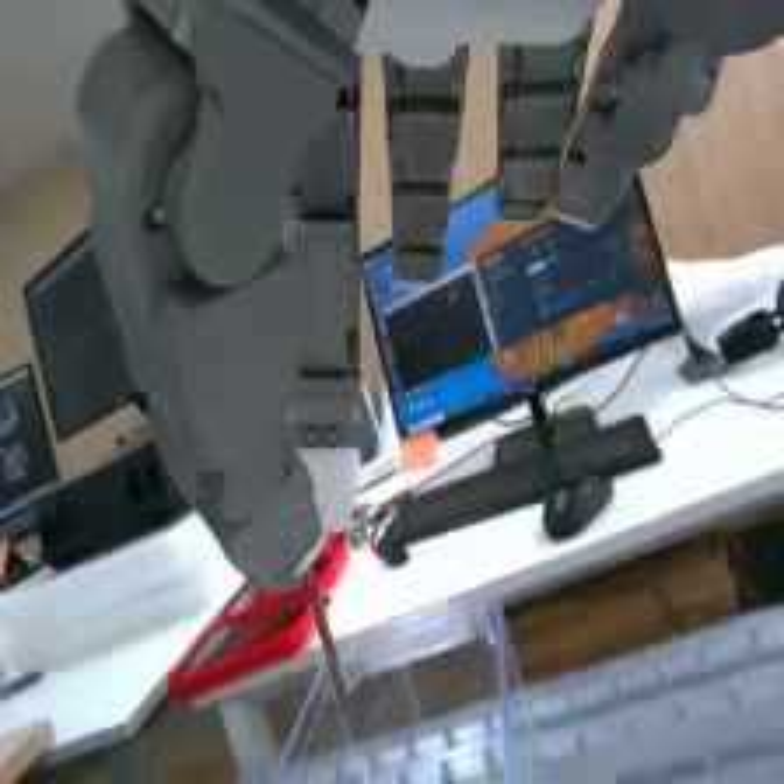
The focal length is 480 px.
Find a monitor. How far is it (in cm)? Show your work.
Pixel: (512, 313)
Opposite edges: (374, 335), (659, 248)
Apparent size = sqrt((659 - 374)**2 + (335 - 248)**2) = 298 px
Actual size ~ 54.9 cm
Distance = focal length * actual size / apparent size = 480 * 54.9 / 298 = 88.4 cm
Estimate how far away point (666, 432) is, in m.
0.68
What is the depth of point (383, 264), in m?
1.02
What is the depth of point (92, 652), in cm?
100.0
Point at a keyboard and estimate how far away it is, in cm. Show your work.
Pixel: (624, 446)
Opposite edges: (381, 541), (650, 432)
Apparent size = sqrt((650 - 381)**2 + (541 - 432)**2) = 290 px
Actual size ~ 42.9 cm
Distance = focal length * actual size / apparent size = 480 * 42.9 / 290 = 71.0 cm
